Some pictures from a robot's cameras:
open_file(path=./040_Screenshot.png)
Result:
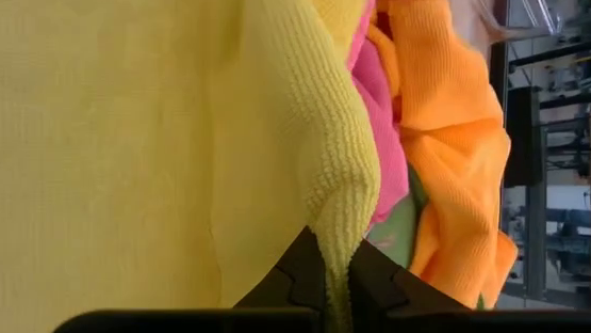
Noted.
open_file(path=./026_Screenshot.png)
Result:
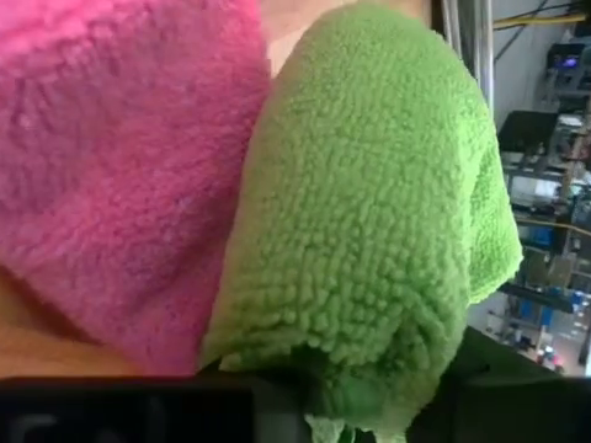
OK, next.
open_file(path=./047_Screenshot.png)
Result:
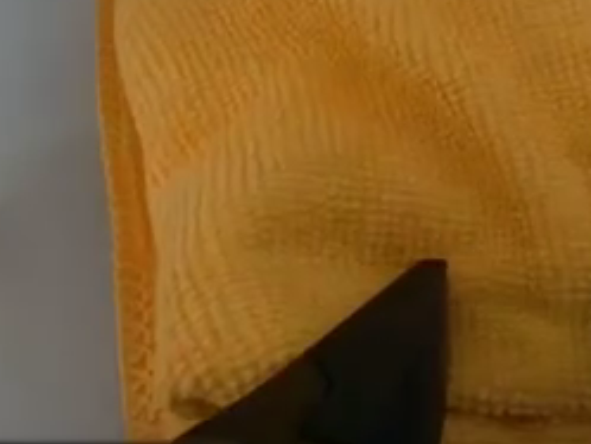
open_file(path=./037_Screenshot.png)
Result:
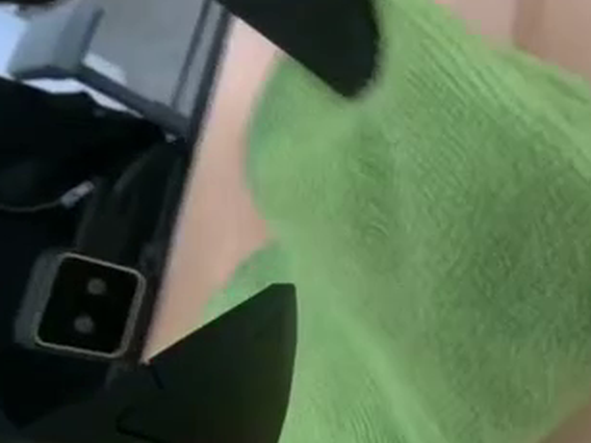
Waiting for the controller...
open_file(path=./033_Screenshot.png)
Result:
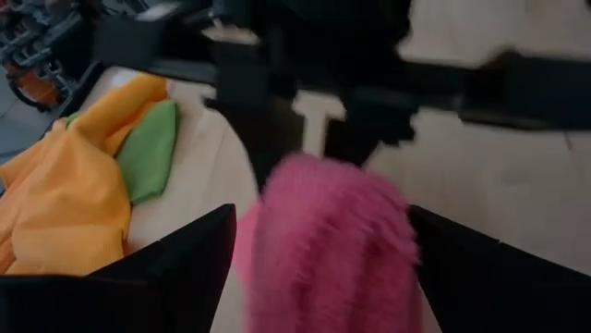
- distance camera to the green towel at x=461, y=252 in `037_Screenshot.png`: 11.7 cm
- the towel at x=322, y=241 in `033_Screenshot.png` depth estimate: 8.5 cm
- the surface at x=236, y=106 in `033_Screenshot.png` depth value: 11.6 cm
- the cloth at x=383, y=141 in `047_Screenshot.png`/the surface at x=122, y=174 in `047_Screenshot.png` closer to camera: The cloth at x=383, y=141 in `047_Screenshot.png`
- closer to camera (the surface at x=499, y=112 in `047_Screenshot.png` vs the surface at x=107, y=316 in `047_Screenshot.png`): The surface at x=499, y=112 in `047_Screenshot.png`
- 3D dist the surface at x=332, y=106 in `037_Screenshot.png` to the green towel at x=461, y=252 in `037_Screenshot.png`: 3.8 cm
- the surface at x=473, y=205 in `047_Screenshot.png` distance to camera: 11.1 cm
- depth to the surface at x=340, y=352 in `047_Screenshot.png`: 7.6 cm
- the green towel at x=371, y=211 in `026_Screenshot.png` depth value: 8.0 cm
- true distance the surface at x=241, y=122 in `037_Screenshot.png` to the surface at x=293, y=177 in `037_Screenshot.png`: 20.6 cm
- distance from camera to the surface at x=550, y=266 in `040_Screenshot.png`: 272.7 cm
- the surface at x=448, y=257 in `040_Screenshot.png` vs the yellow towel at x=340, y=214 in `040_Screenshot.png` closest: The yellow towel at x=340, y=214 in `040_Screenshot.png`
